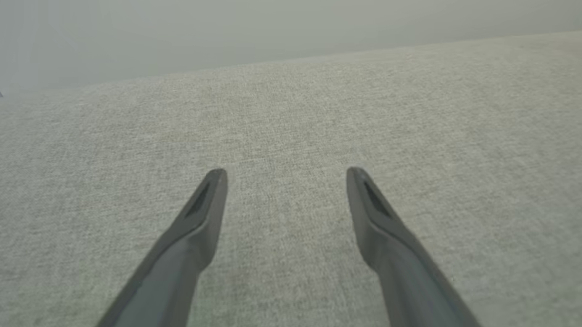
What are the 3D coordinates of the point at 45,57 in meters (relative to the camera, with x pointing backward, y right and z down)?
(-0.449, -0.396, -0.172)

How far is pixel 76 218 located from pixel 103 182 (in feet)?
0.074

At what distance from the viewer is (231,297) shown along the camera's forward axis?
10.0 centimetres

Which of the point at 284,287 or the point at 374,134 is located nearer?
the point at 284,287

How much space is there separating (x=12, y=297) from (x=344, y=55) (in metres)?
0.274

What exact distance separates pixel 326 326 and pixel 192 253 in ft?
0.158

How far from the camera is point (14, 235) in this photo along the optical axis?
0.391ft

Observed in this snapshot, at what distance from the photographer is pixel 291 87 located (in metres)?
0.216

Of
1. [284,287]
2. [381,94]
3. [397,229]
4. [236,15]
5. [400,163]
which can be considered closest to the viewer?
[397,229]

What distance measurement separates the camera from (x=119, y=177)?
145mm

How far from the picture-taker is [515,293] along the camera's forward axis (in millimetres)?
99

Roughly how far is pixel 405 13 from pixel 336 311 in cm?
49.9

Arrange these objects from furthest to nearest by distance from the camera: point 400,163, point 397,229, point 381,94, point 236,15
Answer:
point 236,15
point 381,94
point 400,163
point 397,229

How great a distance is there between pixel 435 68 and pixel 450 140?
10.3cm

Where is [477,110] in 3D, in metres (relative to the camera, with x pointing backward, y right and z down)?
(-0.181, 0.110, -0.032)

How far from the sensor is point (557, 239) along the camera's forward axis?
11.3cm

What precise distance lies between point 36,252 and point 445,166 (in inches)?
7.13

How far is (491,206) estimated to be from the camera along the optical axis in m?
0.125

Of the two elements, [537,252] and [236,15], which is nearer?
[537,252]

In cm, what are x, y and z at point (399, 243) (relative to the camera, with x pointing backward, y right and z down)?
(-7.5, 2.6, 1.9)

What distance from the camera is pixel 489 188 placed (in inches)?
5.23

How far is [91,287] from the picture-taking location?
10.3 cm

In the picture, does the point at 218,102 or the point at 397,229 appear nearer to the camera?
the point at 397,229
